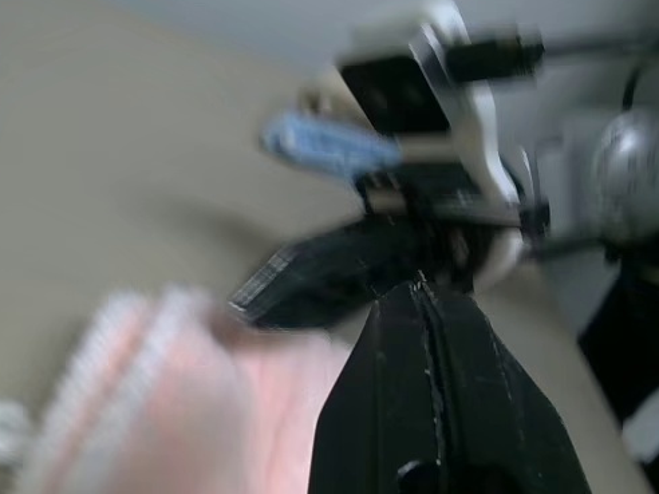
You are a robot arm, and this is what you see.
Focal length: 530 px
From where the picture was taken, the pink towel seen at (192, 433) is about 17 centimeters away.
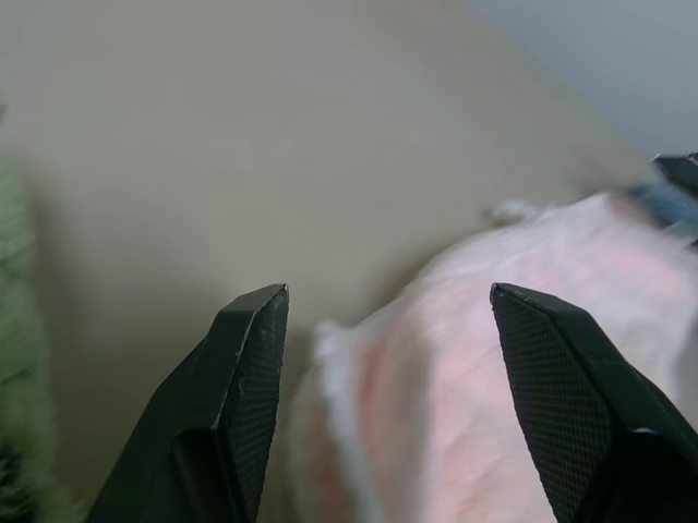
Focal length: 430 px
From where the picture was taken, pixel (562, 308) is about 8 centimeters away.
